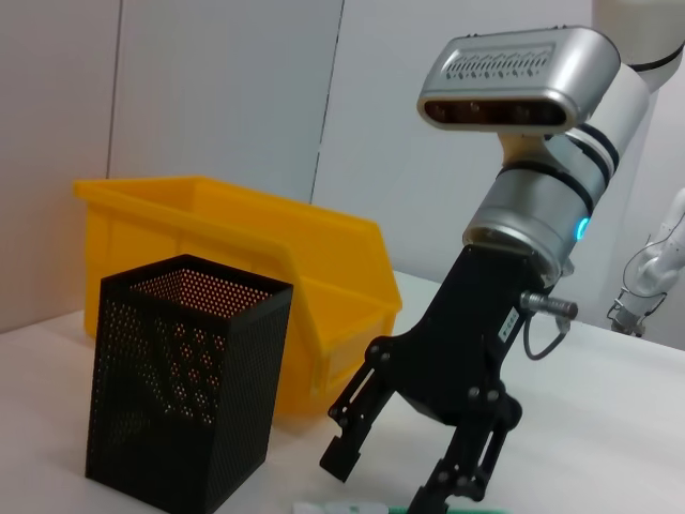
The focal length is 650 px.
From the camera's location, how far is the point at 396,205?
2.858 ft

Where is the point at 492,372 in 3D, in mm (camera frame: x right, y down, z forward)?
(73, 52, 303)

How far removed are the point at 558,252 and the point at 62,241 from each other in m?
0.376

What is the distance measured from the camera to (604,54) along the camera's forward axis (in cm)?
27.8

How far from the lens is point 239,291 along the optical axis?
359 millimetres

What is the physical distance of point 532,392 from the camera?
21.62 inches

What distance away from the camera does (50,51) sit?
1.519 ft

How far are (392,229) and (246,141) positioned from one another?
0.827 feet

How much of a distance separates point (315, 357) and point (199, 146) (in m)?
0.324

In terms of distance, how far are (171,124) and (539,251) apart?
0.391 metres

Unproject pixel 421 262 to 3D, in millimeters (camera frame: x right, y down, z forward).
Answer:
(115, 3, 874)

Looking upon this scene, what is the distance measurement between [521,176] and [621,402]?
31.1 cm

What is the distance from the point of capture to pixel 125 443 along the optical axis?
321 mm

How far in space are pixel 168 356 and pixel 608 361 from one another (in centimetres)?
50.0

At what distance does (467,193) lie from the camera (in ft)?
2.749

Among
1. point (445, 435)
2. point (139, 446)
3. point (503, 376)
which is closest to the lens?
point (139, 446)

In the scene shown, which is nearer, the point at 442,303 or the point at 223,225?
the point at 442,303

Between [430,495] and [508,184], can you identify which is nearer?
[430,495]

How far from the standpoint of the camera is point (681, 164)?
2.269m

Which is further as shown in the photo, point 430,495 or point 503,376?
point 503,376

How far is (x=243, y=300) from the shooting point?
1.176 ft

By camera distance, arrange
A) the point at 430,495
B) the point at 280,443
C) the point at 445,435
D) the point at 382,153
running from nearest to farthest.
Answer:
1. the point at 430,495
2. the point at 280,443
3. the point at 445,435
4. the point at 382,153

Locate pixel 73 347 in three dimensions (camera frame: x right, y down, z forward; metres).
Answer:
(-0.192, 0.064, 0.483)
